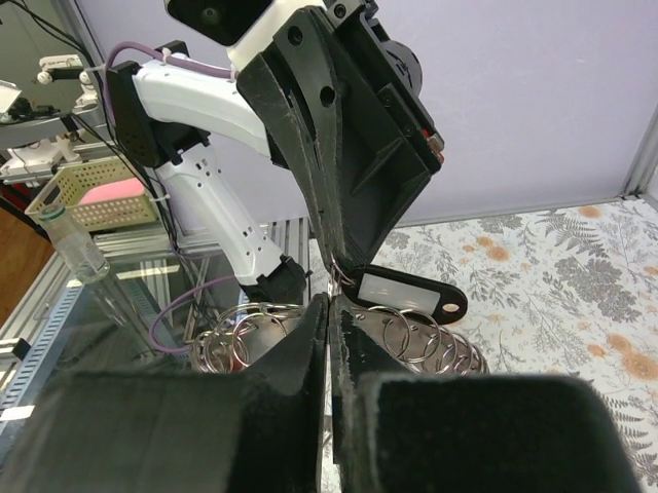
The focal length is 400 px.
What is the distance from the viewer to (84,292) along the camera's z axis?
81.6cm

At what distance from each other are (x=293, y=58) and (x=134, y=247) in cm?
84.7

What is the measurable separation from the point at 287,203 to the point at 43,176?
841mm

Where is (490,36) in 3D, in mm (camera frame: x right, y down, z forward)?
(268, -364, 674)

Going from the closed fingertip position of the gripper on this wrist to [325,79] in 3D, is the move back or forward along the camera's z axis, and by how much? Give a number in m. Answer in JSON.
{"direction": "forward", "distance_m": 0.029}

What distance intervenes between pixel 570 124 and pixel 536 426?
91.9cm

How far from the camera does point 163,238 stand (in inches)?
36.03

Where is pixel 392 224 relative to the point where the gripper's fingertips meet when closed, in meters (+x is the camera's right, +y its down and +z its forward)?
(0.028, -0.031, 0.036)

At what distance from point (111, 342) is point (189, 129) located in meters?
0.446

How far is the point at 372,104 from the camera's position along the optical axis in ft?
0.637

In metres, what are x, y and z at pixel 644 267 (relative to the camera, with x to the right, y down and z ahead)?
(0.543, 0.029, 0.693)

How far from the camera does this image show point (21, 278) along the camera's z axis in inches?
80.14

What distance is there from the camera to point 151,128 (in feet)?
1.459

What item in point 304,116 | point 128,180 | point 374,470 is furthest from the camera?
point 128,180

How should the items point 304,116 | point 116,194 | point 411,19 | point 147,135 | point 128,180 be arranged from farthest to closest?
point 128,180
point 116,194
point 411,19
point 147,135
point 304,116

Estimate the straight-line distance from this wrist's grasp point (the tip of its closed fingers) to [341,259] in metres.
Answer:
0.018

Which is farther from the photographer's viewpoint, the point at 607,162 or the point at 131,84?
the point at 607,162

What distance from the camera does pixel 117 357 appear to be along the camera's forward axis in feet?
2.254

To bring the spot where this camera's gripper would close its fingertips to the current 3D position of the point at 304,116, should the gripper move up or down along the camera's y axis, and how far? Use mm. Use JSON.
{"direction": "up", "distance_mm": 82}

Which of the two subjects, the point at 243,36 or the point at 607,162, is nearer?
the point at 243,36

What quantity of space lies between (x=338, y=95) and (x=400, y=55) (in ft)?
0.366

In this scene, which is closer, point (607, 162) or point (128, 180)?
point (607, 162)

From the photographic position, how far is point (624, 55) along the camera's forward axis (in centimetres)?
70.4

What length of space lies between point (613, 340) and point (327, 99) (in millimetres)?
625

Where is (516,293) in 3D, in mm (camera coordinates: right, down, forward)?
(313, 72, 682)

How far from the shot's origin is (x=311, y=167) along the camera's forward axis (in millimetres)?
180

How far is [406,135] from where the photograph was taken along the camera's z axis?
7.93 inches
